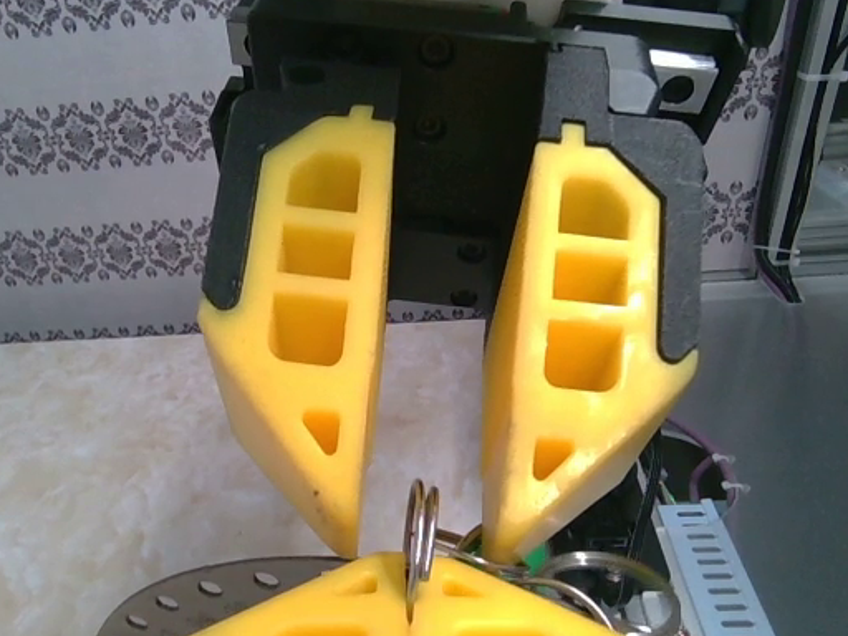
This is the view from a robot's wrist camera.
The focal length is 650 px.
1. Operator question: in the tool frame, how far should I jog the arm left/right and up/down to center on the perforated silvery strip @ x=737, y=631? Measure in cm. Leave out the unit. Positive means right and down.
19.2, 24.0
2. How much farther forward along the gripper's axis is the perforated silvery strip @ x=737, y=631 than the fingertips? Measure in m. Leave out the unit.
0.198
